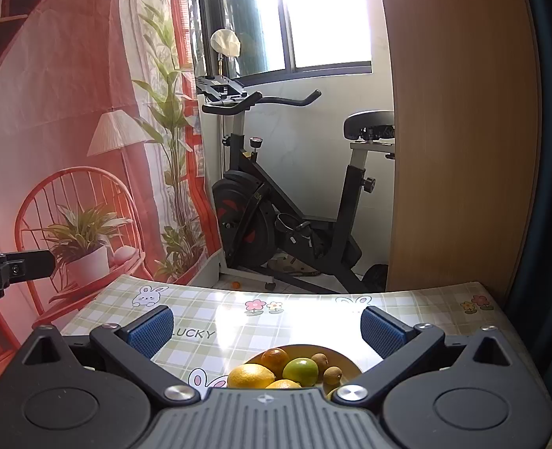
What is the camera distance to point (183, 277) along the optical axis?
1.127 m

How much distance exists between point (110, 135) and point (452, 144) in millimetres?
881

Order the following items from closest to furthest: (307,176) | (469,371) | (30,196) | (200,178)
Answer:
1. (469,371)
2. (30,196)
3. (200,178)
4. (307,176)

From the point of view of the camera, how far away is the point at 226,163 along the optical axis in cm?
165.4

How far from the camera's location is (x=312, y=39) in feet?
4.261

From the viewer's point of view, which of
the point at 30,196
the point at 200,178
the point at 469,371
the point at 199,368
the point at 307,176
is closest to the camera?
the point at 469,371

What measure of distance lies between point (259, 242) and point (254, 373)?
1.054 meters

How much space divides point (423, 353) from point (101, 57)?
3.303ft

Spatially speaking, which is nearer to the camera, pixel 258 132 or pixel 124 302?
pixel 124 302

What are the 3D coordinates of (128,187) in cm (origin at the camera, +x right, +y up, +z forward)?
(-45.6, 11.9, 83.0)

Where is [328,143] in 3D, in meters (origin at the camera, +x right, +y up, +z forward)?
(0.248, 0.382, 1.331)

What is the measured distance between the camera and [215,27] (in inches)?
60.11

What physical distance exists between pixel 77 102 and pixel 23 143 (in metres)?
0.203

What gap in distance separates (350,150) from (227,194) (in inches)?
24.26

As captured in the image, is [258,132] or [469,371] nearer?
[469,371]

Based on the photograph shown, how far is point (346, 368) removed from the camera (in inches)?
14.66

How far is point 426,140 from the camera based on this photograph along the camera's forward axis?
0.510 meters

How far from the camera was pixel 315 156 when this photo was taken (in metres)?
1.403

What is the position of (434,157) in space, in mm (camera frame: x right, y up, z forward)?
(313, 134, 512)

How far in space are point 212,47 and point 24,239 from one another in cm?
149.2

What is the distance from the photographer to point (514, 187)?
0.419 m

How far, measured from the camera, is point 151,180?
0.927m

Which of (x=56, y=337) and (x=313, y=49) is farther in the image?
(x=313, y=49)
